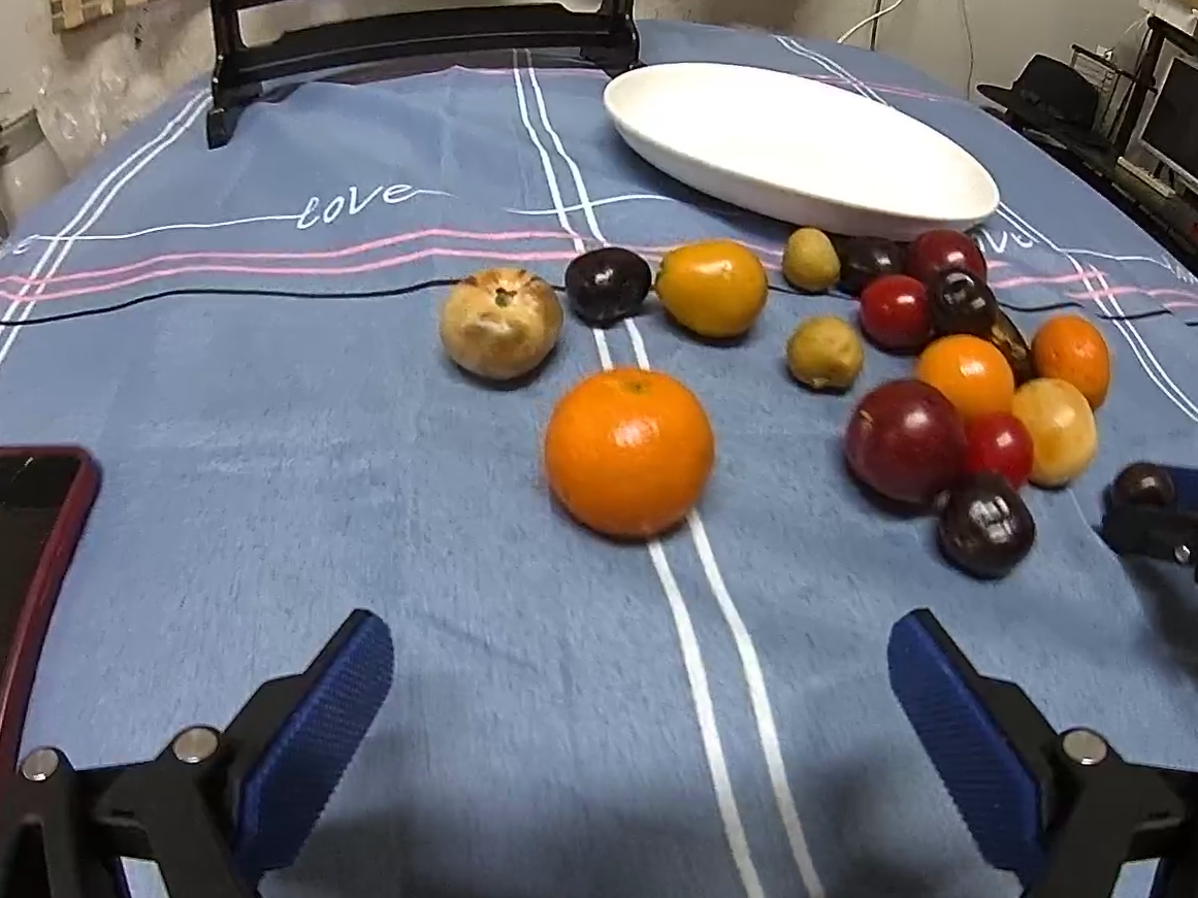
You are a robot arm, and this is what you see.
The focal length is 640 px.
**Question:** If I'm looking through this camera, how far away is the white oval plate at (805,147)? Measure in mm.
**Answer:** It's about 394 millimetres away.

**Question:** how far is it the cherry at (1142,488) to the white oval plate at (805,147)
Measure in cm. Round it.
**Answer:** Roughly 31 centimetres in a straight line.

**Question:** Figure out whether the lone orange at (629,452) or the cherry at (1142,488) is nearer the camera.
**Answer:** The lone orange is closest.

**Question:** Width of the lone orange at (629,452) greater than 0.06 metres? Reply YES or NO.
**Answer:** NO.

